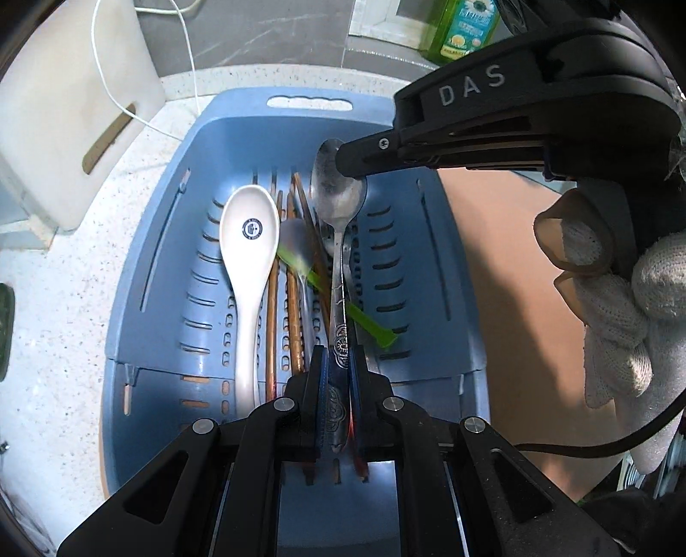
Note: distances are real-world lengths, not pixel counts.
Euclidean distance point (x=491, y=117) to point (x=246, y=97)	21.7 cm
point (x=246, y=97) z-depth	17.8 cm
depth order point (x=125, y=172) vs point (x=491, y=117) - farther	point (x=125, y=172)
